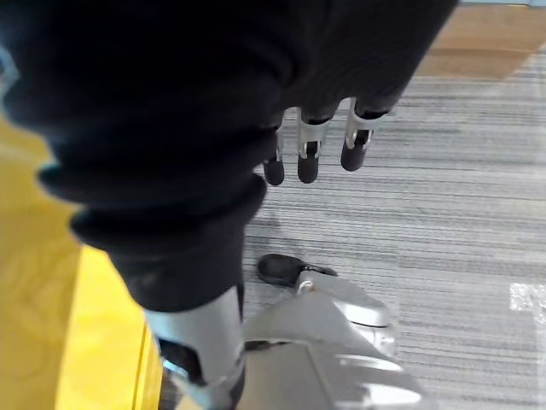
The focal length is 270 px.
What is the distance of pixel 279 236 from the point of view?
0.652 m

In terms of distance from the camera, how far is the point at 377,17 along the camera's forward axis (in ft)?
0.205

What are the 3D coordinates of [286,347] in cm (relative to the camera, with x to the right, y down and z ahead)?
(1.7, 8.2, 17.1)

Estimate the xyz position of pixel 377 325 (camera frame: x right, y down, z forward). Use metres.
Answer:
(0.140, 0.126, 0.319)

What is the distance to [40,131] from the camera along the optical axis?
0.046 m

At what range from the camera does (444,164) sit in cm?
59.8

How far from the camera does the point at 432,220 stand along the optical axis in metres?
0.597

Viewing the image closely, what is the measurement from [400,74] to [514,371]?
2.538 ft

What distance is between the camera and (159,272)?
54mm

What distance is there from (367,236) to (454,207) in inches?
7.61

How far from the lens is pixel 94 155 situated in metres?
0.046

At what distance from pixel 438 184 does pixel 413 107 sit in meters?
0.184

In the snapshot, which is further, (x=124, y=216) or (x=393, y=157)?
(x=393, y=157)

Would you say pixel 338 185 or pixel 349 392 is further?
pixel 338 185

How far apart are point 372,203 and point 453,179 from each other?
0.178 meters

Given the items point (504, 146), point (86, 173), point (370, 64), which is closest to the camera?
point (86, 173)

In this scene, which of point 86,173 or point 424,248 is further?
point 424,248

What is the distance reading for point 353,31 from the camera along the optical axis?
65 mm

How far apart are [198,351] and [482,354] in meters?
0.749

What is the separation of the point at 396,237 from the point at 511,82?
42.0 centimetres

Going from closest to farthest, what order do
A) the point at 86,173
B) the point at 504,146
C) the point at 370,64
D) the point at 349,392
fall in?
the point at 86,173 → the point at 370,64 → the point at 349,392 → the point at 504,146

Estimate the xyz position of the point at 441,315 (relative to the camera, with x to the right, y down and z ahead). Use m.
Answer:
(0.395, 0.211, 0.585)

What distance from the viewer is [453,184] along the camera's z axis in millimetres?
593
